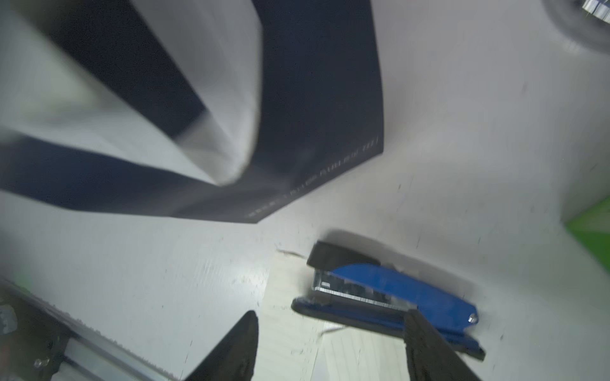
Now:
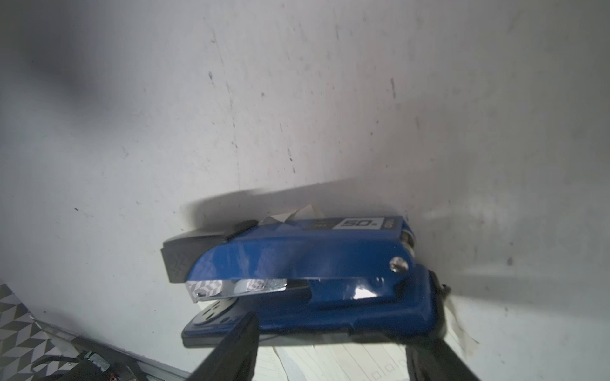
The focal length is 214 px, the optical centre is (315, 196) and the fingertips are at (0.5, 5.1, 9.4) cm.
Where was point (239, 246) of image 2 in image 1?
[385, 271]
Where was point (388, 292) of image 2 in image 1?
[460, 330]
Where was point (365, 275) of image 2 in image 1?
[453, 317]
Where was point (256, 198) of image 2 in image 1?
[384, 249]
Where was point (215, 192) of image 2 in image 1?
[358, 232]
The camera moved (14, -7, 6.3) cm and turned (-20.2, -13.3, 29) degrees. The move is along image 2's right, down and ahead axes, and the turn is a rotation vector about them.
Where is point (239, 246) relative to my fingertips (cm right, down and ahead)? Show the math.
In image 1: (385, 271)
Lens distortion: small
Without the rotation = (385, 271) rotated by (20.2, 13.3, -29) degrees = (453, 140)
Shift in x = 453 − 239 = 214 px
Pixels from centre = 453 − 315 = 138 px
Depth = (focal length × move right − pixels from centre × move ahead) / shift = (214 × 14 − 138 × 6.3) / 214 = (2996 − 869.4) / 214 = 2126.6 / 214 = 9.9 cm
Right of the camera = (x − centre x) × depth / focal length = (239 − 315) × 9.9 / 214 = -3.5 cm
Down from the camera = (y − centre y) × depth / focal length = (246 − 196) × 9.9 / 214 = 2.3 cm
From the fingertips = (right, down, depth) − fingertips = (-3.5, 2.3, 9.9) − (0.5, 5.1, 9.4) = (-4.0, -2.8, 0.5) cm
Would closing now pinch that exact spot? no
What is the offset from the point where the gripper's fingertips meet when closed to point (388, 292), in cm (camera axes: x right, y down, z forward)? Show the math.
In image 1: (460, 330)
Lens distortion: small
Without the rotation = (460, 330) rotated by (20.2, 13.3, -29) degrees = (564, 156)
Shift in x = 564 − 388 = 176 px
Pixels from centre = 564 − 315 = 249 px
Depth = (focal length × move right − pixels from centre × move ahead) / shift = (214 × 14 − 249 × 6.3) / 176 = (2996 − 1568.7) / 176 = 1427.3 / 176 = 8.1 cm
Right of the camera ≈ 2.7 cm
Down from the camera ≈ 3.4 cm
From the fingertips = (right, down, depth) − fingertips = (2.7, 3.4, 8.1) − (0.5, 5.1, 9.4) = (2.2, -1.7, -1.3) cm
Would closing now pinch that exact spot? no
